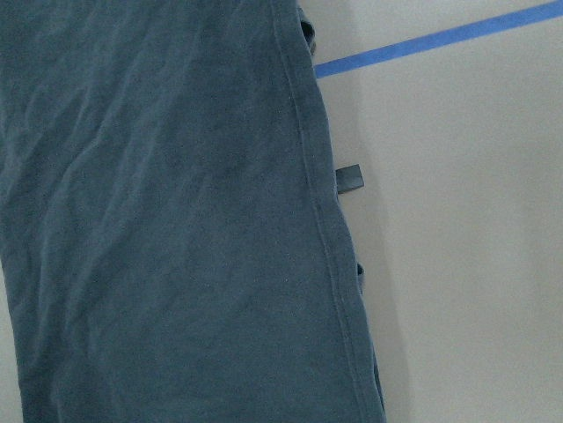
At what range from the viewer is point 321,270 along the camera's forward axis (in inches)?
11.76

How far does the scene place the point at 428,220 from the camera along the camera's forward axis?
0.927 feet

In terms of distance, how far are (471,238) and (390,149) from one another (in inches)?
3.22

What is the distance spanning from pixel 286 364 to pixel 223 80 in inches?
8.88

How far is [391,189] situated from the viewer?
28.9cm

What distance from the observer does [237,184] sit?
0.320m

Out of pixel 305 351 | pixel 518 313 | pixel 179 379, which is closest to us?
pixel 518 313

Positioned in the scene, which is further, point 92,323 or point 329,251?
point 92,323

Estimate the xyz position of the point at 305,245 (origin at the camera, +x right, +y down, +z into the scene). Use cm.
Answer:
(1.7, 2.6, 30.2)

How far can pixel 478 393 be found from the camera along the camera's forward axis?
27.9 centimetres

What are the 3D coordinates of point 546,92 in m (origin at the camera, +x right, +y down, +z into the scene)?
(0.167, -0.075, 0.256)

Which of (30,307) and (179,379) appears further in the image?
(30,307)

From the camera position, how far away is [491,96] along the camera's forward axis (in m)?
0.266

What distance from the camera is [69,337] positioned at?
38.0 centimetres

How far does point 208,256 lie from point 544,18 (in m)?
0.285

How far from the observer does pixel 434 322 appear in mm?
285

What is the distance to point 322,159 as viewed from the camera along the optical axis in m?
0.290

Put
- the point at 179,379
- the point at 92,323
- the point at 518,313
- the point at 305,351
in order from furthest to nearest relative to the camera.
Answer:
the point at 92,323 > the point at 179,379 > the point at 305,351 > the point at 518,313

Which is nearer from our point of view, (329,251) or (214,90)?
(329,251)

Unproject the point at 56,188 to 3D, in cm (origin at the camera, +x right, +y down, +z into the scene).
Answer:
(-20.8, -2.0, 37.4)

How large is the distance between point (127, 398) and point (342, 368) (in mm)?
199

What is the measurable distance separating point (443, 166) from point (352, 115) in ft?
0.238

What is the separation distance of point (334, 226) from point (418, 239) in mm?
59
